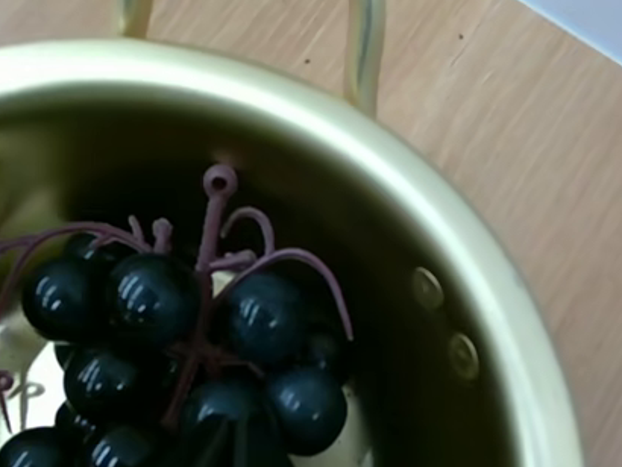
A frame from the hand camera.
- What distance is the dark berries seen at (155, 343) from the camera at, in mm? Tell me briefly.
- I'd say 125mm.
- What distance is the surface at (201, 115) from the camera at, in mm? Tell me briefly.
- I'd say 122mm.
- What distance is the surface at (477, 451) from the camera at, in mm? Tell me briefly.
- I'd say 110mm.
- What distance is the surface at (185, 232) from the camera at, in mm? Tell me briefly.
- I'd say 155mm.
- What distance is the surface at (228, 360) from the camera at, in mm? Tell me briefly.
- I'd say 132mm.
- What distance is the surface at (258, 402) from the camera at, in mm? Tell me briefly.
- I'd say 124mm.
